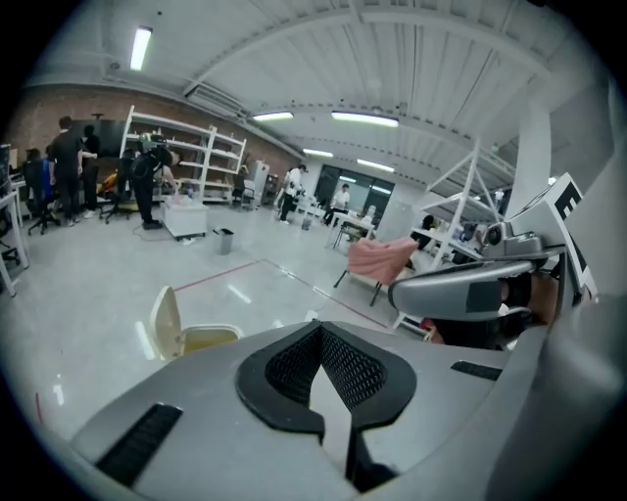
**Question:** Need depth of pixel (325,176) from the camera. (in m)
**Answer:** Looking through the camera, pixel (325,176) is about 5.749 meters away.

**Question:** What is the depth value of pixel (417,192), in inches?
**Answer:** Pixel (417,192) sits 189.4 inches from the camera.

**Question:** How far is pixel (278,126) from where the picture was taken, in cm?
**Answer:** The distance between the lens and pixel (278,126) is 375.9 centimeters.

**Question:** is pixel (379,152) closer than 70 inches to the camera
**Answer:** No

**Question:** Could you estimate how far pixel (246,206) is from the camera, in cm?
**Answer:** The depth of pixel (246,206) is 413.9 centimeters.

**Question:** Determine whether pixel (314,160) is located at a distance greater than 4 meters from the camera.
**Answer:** Yes

